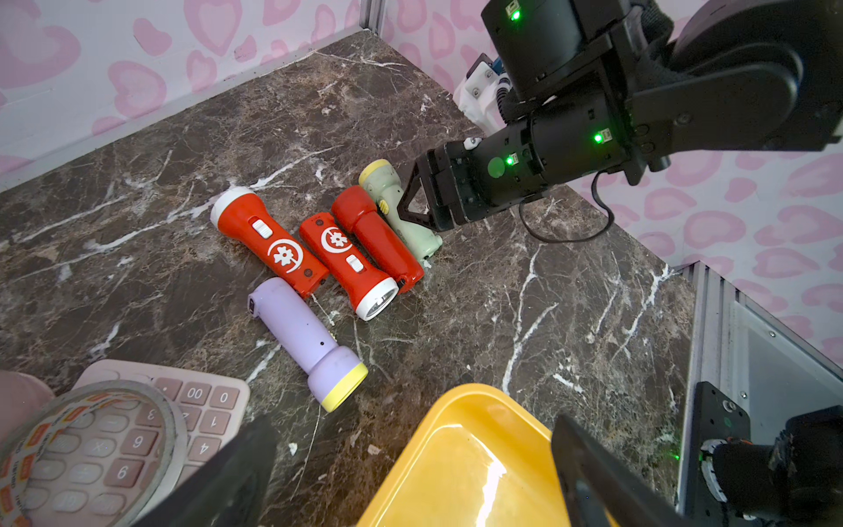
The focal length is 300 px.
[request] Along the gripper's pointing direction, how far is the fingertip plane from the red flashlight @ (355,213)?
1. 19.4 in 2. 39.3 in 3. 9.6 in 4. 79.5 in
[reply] 3.
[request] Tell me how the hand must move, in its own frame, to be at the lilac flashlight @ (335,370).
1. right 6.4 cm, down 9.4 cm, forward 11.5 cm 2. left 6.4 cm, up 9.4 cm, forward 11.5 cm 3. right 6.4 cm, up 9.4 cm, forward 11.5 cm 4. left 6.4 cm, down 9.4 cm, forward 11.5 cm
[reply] 4.
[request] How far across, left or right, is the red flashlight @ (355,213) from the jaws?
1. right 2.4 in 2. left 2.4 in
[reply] 2.
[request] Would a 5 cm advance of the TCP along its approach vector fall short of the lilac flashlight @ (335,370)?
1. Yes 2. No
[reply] 1.
